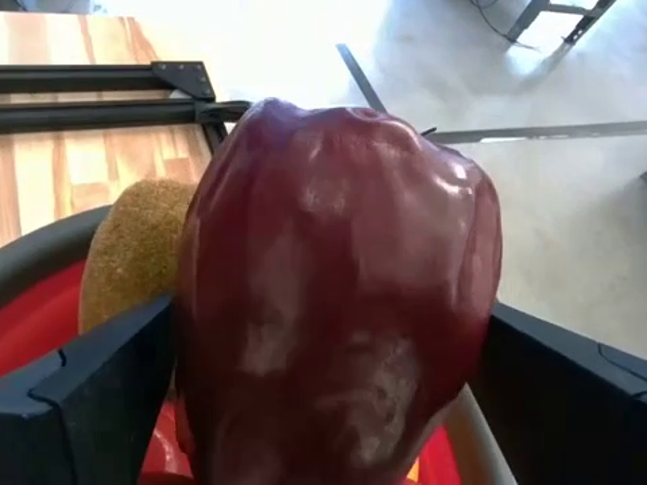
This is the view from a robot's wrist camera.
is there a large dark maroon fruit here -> Yep
